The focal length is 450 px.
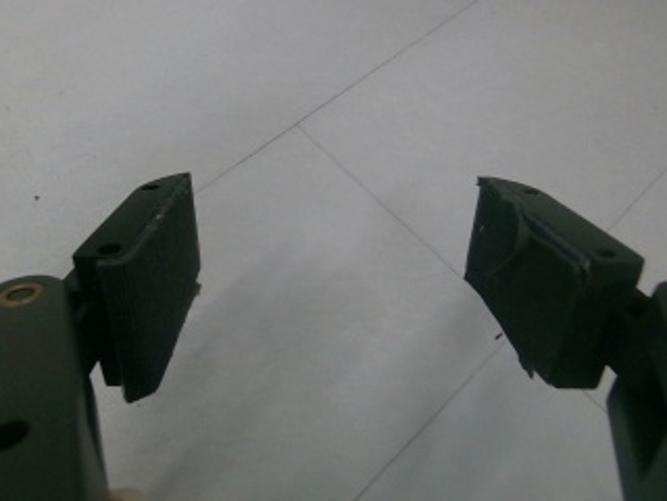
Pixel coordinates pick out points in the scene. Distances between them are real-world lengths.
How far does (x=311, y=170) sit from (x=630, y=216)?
10.3cm

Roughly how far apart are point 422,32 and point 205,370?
0.483ft

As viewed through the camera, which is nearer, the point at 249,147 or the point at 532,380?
the point at 532,380

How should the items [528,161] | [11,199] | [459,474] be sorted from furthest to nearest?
[528,161], [11,199], [459,474]

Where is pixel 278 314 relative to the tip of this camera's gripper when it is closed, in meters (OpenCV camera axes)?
(-0.013, 0.022, 0.018)

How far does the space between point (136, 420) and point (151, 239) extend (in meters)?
0.057

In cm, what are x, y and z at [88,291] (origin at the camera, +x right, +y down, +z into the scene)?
(-4.2, 0.7, 7.5)

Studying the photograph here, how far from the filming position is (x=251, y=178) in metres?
0.143

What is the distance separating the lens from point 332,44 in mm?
171

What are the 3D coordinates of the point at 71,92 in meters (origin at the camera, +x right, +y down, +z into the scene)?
(-0.092, -0.055, 0.152)

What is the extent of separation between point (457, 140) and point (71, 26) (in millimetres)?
150

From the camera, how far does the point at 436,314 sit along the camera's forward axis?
0.426 feet

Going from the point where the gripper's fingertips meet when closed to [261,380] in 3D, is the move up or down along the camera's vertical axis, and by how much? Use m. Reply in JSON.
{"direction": "down", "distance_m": 0.039}

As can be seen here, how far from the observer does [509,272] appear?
0.096m

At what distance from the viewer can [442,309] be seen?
130 mm

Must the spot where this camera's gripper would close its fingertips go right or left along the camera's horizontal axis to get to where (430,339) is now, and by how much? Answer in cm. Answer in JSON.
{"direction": "right", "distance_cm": 2.9}

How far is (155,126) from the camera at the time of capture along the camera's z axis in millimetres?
149

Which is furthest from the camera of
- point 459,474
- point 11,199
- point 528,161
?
point 528,161

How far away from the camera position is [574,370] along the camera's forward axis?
8.4 centimetres

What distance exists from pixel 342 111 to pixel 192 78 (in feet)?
0.182

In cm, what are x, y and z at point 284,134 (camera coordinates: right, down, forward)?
(-1.7, -3.9, 15.2)

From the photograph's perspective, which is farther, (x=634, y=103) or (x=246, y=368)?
(x=634, y=103)

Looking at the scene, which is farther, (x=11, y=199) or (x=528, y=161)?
(x=528, y=161)

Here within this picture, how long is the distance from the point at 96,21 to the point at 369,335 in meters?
0.156

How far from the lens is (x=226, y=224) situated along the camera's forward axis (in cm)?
13.6

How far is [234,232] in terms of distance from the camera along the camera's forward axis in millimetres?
135

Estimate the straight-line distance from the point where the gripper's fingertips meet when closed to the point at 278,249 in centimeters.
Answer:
3.0
